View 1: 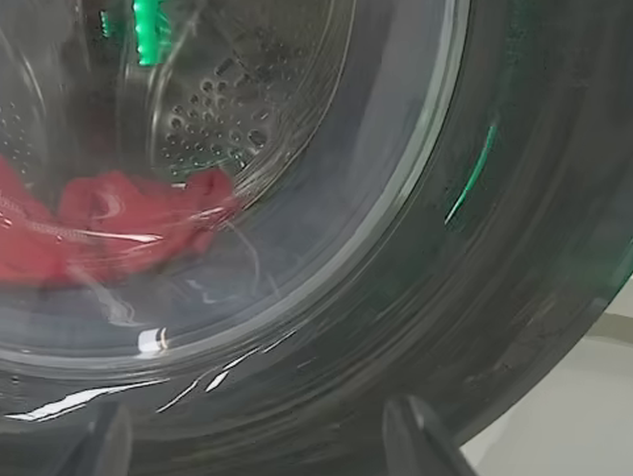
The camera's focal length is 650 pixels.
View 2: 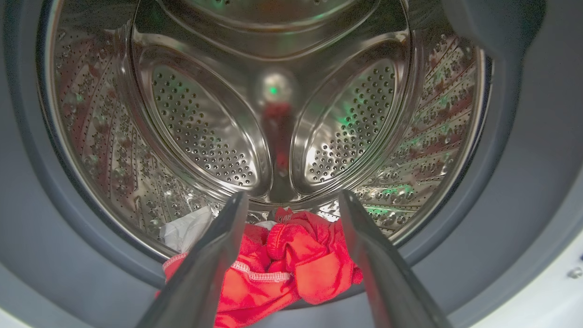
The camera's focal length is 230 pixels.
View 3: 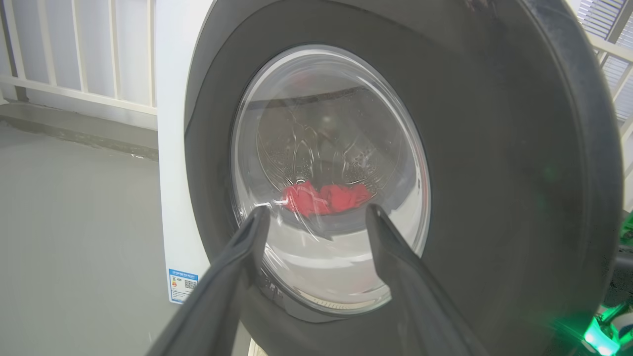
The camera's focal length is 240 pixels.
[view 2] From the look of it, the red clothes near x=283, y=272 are 19.5 centimeters from the camera.
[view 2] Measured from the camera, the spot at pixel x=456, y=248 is 15.0 centimeters away.
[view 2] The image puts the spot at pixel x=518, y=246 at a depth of 11.4 centimeters.
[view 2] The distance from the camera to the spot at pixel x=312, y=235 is 20.2 centimeters.
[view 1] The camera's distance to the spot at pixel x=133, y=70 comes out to 33.8 centimeters.
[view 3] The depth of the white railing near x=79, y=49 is 88.8 centimeters.
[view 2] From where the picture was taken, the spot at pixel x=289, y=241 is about 19.7 centimeters away.
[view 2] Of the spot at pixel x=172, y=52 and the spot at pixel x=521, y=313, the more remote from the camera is the spot at pixel x=172, y=52.
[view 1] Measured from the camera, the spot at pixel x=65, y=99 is 33.9 centimeters away.
